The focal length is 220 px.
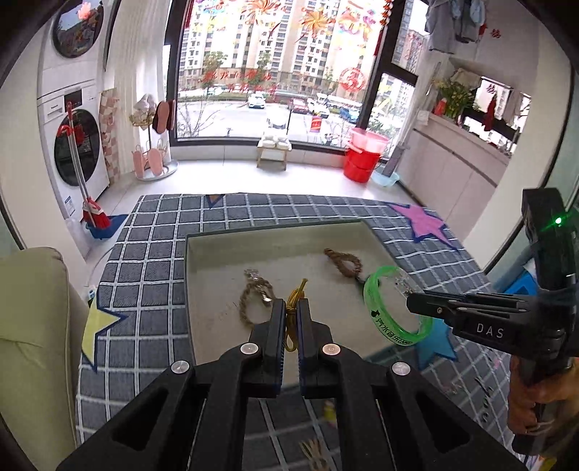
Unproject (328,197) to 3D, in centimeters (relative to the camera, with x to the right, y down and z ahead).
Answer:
(8.0, -10.9, 47.5)

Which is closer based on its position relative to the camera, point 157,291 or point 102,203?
point 157,291

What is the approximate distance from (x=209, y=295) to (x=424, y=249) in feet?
1.348

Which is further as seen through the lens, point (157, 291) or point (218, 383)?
point (157, 291)

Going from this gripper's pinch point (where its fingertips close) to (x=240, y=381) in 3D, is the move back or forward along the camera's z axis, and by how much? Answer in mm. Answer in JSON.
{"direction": "back", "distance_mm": 73}

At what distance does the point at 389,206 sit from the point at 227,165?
1.570 m

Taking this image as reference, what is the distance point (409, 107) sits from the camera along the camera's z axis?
1644 mm

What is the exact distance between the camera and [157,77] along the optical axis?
1.095 meters

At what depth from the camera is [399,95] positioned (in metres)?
1.624

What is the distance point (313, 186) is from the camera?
1.696 m

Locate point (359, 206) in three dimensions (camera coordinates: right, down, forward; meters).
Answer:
(0.150, -0.091, 0.474)

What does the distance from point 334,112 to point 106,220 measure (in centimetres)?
196.6

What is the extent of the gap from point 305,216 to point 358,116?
1940mm

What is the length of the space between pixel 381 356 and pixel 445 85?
2330mm

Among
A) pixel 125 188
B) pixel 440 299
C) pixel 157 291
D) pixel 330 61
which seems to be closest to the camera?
pixel 440 299

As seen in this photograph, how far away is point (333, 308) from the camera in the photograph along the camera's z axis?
0.269 m

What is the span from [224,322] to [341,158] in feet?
6.868

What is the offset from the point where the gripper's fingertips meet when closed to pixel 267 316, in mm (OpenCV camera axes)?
(-28, 44, 117)

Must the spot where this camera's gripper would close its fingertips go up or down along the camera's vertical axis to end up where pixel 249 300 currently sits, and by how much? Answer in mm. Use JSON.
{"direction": "down", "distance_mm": 28}

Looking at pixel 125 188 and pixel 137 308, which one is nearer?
pixel 137 308

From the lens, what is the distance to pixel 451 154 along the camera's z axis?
1348 millimetres

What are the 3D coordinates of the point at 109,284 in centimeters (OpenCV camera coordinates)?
(-24.7, 5.0, 22.5)

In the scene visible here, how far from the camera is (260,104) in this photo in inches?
63.64

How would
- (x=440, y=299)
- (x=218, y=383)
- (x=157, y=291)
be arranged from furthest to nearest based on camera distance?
(x=157, y=291), (x=440, y=299), (x=218, y=383)

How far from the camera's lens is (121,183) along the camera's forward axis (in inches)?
52.12

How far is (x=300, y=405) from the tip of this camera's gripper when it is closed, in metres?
0.130

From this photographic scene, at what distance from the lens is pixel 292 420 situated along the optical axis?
6.60 inches
